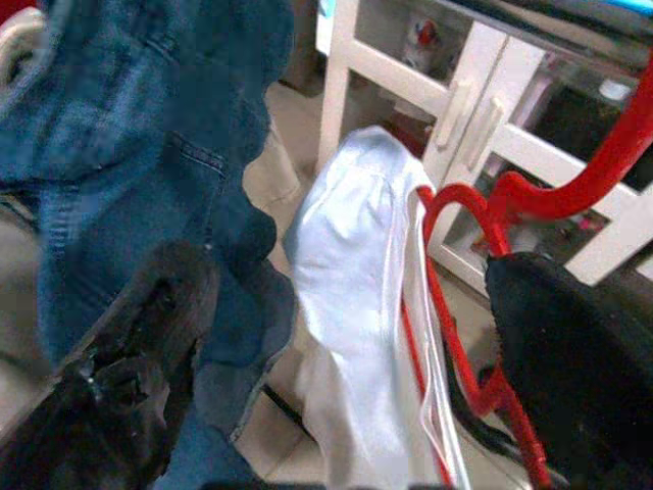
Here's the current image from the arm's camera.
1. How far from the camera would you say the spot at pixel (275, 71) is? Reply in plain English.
The camera is separated from the spot at pixel (275, 71) by 290 millimeters.
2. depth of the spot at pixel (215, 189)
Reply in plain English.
The spot at pixel (215, 189) lies at roughly 270 millimeters from the camera.
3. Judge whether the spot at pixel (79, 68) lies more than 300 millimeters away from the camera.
No
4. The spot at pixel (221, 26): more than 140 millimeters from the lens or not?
Yes
